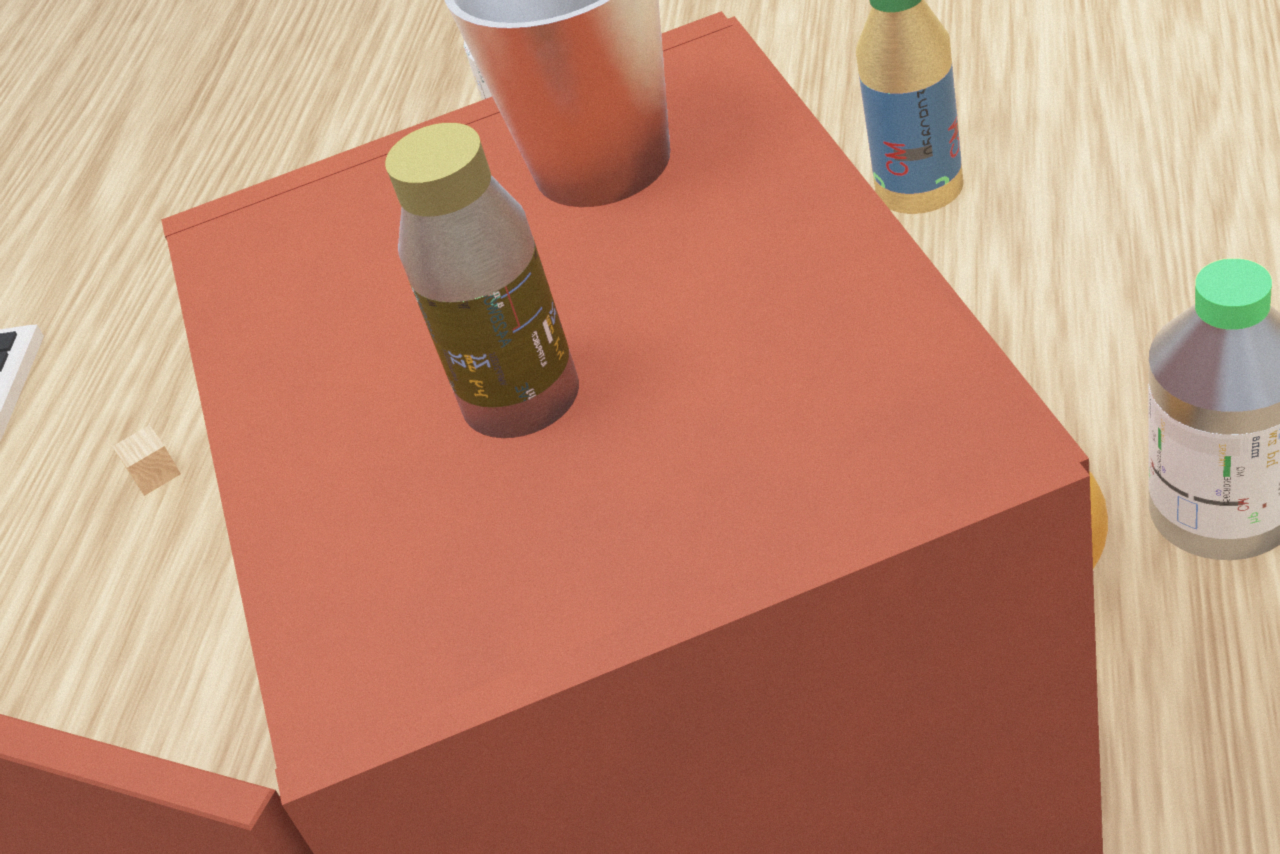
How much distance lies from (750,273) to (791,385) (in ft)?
0.204

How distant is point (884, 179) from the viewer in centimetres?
98.4

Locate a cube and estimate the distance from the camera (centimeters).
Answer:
(146, 460), 94.7 centimeters

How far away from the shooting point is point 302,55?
1.274m

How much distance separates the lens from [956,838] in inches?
24.18

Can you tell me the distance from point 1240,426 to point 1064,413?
5.92 inches

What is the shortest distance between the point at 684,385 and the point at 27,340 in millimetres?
638

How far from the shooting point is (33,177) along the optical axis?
4.039 feet

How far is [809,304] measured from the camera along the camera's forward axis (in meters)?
0.589

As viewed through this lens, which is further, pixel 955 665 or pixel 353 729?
pixel 955 665

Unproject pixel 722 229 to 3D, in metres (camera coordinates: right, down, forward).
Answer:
(0.031, -0.074, 0.628)

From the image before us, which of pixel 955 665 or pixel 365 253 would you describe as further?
pixel 365 253

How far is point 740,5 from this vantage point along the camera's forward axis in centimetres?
119.4

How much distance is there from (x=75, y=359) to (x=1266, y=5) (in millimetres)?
783

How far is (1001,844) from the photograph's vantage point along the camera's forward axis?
627 millimetres

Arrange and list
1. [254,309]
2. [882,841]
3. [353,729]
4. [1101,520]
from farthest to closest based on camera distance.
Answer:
[1101,520], [254,309], [882,841], [353,729]

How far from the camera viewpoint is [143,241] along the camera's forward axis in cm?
114.2

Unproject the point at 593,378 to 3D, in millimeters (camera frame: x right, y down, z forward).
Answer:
(-16, -17, 585)
